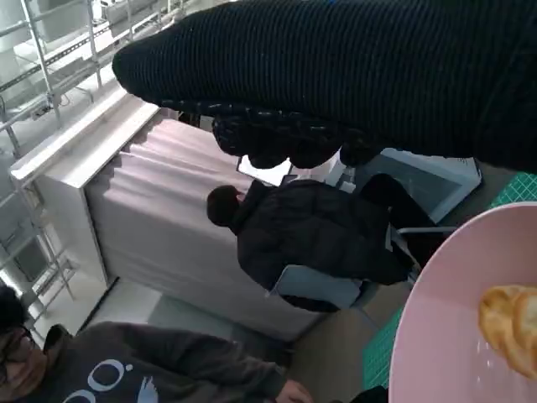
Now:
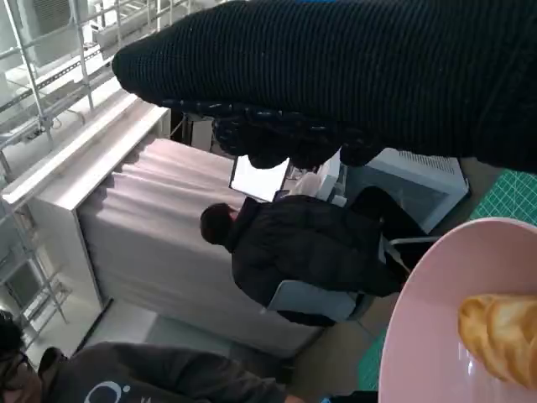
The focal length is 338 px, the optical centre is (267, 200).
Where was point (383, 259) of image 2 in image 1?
[390, 247]
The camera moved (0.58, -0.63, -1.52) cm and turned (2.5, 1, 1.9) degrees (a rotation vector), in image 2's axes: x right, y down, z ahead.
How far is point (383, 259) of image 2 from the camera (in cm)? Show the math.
In image 1: (390, 247)
Lens distortion: small
Corrected for the turn = (390, 247) rotated by (-2.5, -1, -1.9) degrees = (386, 258)
Parallax in x = 386 - 383 = 3 px, too small to triangulate
Depth ~ 126.5 cm
